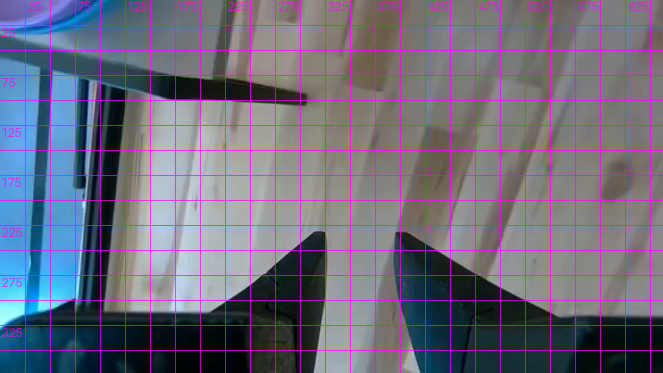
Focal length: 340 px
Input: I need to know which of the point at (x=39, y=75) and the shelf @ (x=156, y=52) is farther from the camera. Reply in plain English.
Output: It would be the point at (x=39, y=75).
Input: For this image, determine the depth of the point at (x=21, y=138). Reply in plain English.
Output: Maybe 1.577 m.
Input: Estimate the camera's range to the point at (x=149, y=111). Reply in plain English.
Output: I'd estimate 0.363 m.
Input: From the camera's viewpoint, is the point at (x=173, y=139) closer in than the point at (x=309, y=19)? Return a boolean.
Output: false
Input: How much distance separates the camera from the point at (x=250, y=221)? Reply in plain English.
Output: The point at (x=250, y=221) sits about 0.349 m away.
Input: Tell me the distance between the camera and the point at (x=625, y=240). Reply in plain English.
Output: The point at (x=625, y=240) sits about 0.263 m away.
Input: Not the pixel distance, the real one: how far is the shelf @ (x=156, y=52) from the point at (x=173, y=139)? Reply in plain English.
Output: Around 0.195 m, point to point.
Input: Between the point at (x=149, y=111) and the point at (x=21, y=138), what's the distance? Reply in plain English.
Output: Best guess: 1.775 m.
